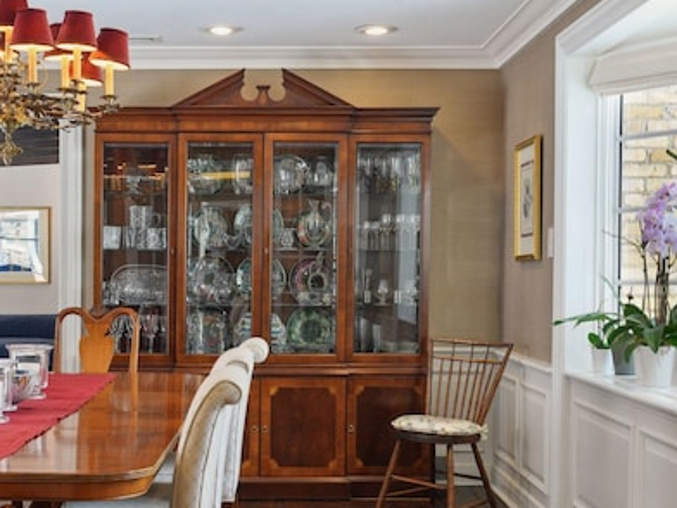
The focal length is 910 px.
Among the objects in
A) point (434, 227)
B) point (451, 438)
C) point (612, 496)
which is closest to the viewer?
point (612, 496)

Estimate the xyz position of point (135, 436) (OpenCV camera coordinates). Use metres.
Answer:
(-0.54, 0.49, 2.43)

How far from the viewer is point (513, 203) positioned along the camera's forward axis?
490cm

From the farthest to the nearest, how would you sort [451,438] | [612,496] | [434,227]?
[434,227]
[451,438]
[612,496]

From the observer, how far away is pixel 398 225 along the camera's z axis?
4.96 meters

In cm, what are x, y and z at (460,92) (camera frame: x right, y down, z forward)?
(68, -91, 519)

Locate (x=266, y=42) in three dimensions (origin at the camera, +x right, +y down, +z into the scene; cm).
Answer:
(-39, -115, 497)

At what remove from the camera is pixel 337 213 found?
16.0 feet

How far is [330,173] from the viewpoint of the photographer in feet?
16.1

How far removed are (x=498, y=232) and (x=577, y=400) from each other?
59.2 inches

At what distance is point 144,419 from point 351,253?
7.54ft

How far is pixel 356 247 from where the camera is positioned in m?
4.90

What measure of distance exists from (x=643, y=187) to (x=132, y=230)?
8.55 feet

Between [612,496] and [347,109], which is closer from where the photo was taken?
[612,496]

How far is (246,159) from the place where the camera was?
4.91 meters

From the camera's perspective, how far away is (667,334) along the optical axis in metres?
3.41

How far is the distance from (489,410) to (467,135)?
1.53 metres

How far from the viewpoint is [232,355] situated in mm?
2860

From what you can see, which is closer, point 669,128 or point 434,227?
point 669,128

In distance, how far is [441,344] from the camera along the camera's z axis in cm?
509

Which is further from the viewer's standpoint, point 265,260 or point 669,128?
point 265,260

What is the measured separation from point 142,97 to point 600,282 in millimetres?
2711

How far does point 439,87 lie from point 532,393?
182 cm
